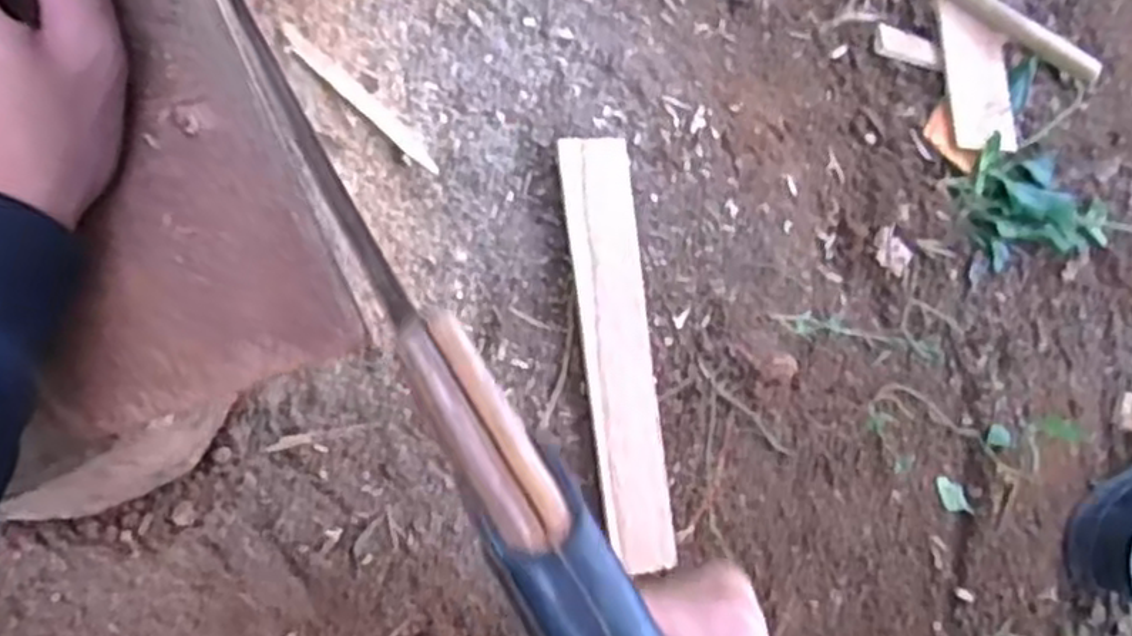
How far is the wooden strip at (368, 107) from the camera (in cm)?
50.6
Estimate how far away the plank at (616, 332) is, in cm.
55.1
